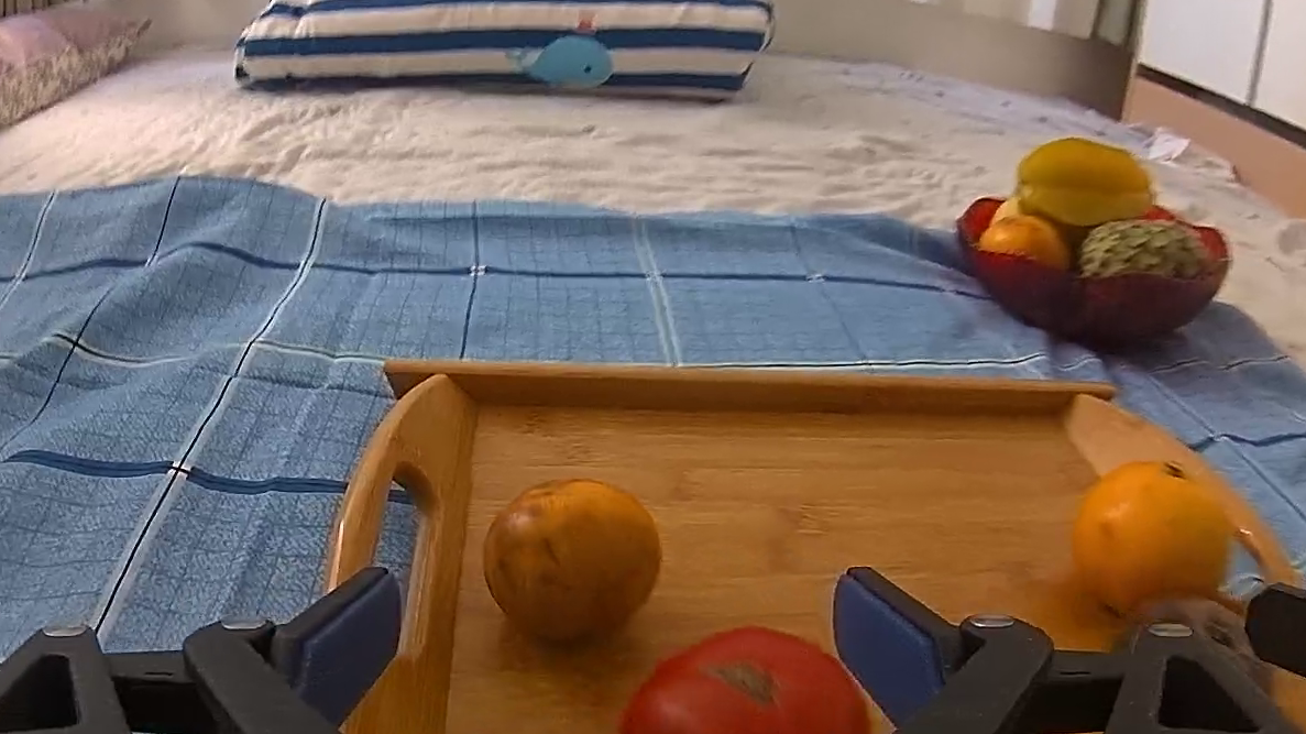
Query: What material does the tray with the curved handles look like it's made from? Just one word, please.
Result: Wood
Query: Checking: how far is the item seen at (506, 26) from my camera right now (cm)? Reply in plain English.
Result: From the viewpoint of this photo, the item seen at (506, 26) is 96.8 cm away.
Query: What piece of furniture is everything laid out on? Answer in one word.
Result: Bed
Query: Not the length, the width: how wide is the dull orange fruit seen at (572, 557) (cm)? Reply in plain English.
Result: The dull orange fruit seen at (572, 557) measures 5.4 cm across.
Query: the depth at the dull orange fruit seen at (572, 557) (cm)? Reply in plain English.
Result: The distance between the lens and the dull orange fruit seen at (572, 557) is 23.2 cm.
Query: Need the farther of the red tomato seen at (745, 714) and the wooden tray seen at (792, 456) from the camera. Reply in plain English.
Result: When the red tomato seen at (745, 714) and the wooden tray seen at (792, 456) are compared by camera distance, the farther is the wooden tray.
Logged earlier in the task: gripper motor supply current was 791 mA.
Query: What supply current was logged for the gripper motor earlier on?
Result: 791 mA
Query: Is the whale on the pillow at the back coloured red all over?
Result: No, it's mostly blue.
